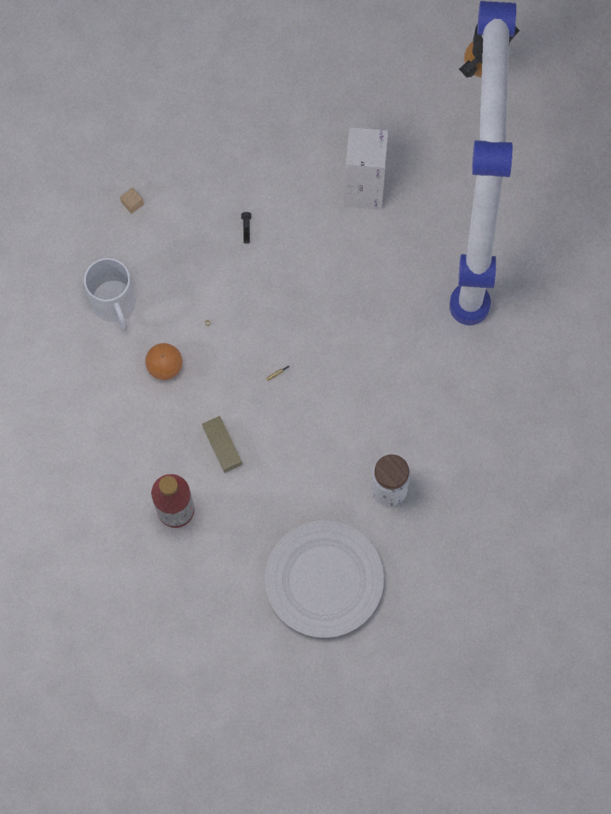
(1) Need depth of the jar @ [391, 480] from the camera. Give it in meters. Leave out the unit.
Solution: 3.37
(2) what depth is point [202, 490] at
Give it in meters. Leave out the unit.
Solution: 3.50
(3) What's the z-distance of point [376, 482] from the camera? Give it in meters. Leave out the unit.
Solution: 3.39
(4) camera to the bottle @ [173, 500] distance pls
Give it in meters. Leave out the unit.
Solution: 3.34
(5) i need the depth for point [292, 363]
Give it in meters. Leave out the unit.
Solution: 3.56
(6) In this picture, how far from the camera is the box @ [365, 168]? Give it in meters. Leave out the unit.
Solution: 3.46
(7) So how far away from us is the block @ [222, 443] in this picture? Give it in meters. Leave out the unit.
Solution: 3.49
